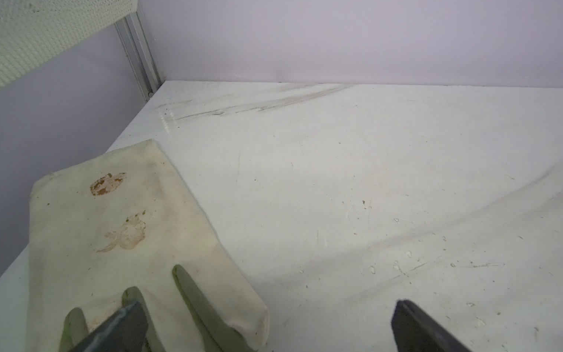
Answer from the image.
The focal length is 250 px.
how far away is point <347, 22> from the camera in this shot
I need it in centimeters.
36.6
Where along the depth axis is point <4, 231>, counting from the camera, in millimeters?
224
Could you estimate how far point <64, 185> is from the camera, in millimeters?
244
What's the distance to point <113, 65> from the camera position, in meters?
0.353
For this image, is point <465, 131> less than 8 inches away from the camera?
No.
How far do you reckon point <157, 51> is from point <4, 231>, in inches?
12.6
